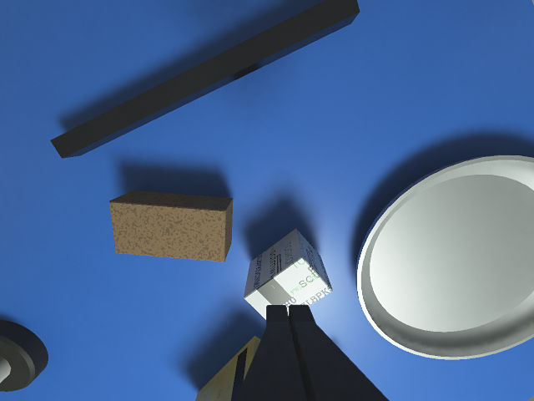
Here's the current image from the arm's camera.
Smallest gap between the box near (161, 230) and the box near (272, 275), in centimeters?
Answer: 2.8
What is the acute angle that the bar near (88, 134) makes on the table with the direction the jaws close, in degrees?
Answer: 23
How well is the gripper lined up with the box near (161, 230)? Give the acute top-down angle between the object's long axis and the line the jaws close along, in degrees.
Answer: 4
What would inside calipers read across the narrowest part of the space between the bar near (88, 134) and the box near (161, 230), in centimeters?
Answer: 4.7
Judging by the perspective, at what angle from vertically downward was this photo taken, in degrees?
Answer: 17
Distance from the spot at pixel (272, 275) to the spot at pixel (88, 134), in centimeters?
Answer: 18.7
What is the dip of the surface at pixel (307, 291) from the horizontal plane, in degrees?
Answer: 0
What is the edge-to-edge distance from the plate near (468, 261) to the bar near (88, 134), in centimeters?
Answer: 13.2
